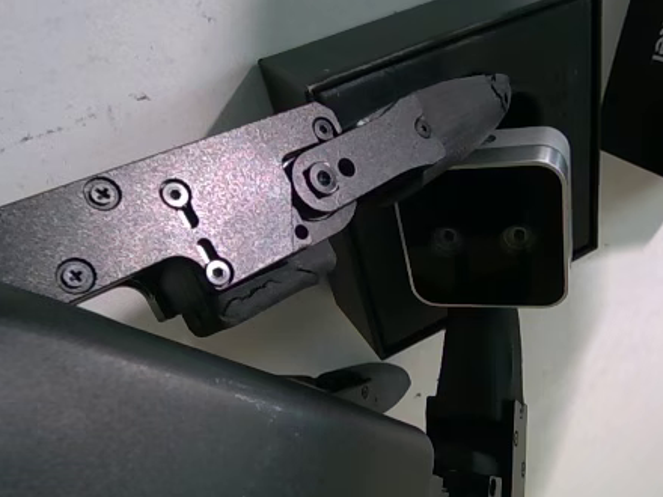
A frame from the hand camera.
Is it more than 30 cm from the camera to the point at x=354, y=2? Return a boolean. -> false
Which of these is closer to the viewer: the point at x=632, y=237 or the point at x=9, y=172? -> point at x=9, y=172
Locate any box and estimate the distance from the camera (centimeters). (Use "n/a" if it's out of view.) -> x=496, y=35, 14 cm
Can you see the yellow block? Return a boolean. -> false
